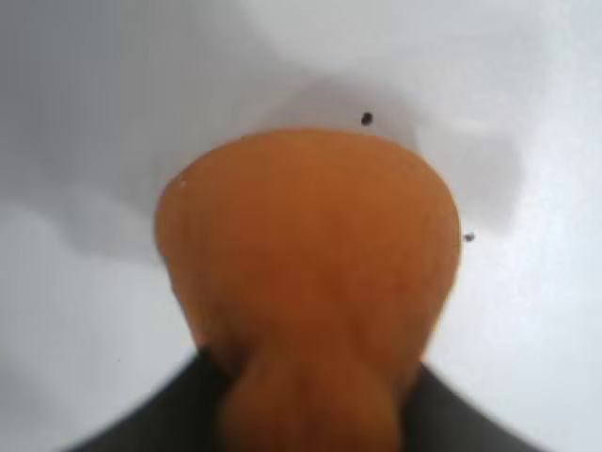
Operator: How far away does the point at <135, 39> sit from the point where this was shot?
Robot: 6.8in
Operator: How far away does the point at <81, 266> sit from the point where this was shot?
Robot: 8.2in
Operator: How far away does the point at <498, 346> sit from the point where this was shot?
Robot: 8.1in
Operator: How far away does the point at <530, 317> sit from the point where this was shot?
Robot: 7.8in
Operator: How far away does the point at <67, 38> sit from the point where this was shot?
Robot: 6.9in
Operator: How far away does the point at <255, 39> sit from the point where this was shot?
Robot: 6.6in
